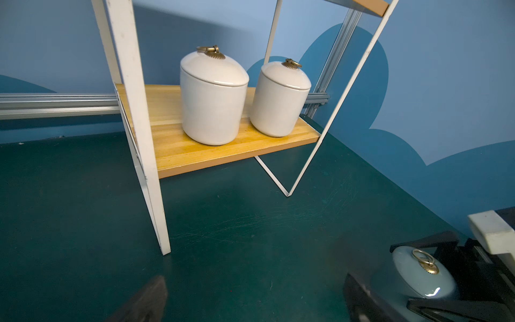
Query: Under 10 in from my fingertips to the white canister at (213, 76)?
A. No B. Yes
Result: B
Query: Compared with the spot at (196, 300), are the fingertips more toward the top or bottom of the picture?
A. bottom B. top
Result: B
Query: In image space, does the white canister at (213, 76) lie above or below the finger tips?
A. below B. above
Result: B
